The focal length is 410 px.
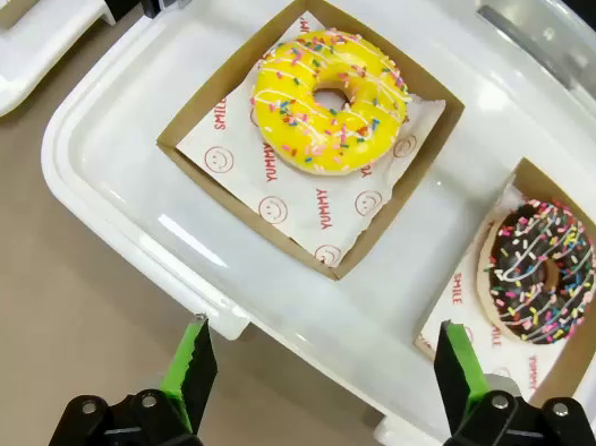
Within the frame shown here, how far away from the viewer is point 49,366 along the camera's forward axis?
0.227m

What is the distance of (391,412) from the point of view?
218 mm

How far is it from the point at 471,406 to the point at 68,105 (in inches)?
10.33

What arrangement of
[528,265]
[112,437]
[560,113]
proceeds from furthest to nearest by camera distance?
[560,113] > [528,265] > [112,437]

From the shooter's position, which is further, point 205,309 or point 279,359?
point 279,359

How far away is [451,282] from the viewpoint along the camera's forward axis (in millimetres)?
248

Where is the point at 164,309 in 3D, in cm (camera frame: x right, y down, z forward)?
(-8.2, 5.3, 24.0)

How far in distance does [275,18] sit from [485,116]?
0.532 feet

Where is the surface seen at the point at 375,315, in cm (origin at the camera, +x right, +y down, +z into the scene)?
(4.7, 5.6, 24.2)

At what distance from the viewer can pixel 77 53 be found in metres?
0.258

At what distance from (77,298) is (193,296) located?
0.087m

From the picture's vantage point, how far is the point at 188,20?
0.257m

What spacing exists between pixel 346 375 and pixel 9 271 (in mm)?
234

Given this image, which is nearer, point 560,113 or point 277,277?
point 277,277

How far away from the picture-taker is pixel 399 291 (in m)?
0.246

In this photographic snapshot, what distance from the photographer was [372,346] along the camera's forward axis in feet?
0.783

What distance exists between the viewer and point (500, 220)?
0.238 meters

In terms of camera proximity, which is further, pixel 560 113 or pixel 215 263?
pixel 560 113

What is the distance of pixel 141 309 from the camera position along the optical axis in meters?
0.238

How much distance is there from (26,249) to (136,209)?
0.089 metres

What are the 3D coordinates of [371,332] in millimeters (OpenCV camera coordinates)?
(44, 66, 240)

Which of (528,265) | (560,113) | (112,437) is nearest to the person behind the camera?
(112,437)

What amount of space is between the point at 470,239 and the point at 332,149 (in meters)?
0.111
